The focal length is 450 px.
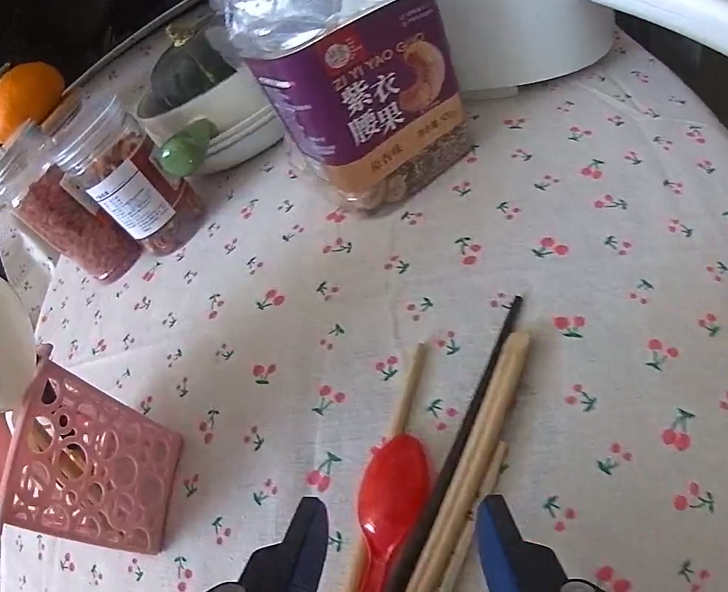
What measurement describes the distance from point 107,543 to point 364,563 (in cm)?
12.0

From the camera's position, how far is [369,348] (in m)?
0.212

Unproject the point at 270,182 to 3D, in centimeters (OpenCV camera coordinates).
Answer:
(-6.8, -8.4, 31.7)

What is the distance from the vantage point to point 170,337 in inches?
10.52

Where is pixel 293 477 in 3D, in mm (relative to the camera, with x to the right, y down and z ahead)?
(-32, 79, 187)

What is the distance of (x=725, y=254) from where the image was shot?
17.3 centimetres

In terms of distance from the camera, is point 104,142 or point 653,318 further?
point 104,142

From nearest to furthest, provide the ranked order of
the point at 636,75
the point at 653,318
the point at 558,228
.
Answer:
the point at 653,318 < the point at 558,228 < the point at 636,75

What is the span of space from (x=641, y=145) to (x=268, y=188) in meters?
0.247

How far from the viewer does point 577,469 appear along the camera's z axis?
14.8 centimetres

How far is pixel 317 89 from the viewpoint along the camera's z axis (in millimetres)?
189

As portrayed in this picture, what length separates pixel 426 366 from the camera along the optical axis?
19.6 cm

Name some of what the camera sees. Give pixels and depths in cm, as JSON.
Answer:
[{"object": "cashew jar", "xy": [358, 76], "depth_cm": 19.3}, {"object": "cherry-print cloth", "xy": [659, 318], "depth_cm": 16.9}, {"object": "black chopstick", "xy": [429, 522], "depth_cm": 15.2}, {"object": "basket", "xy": [87, 472], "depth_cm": 16.0}, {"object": "red spoon", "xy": [388, 509], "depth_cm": 15.6}]

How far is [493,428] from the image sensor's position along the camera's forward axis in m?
0.163

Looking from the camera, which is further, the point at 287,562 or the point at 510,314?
the point at 510,314

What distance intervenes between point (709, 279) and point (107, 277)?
404 mm

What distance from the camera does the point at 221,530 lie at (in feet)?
0.605

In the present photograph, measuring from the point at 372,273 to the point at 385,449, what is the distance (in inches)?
3.82
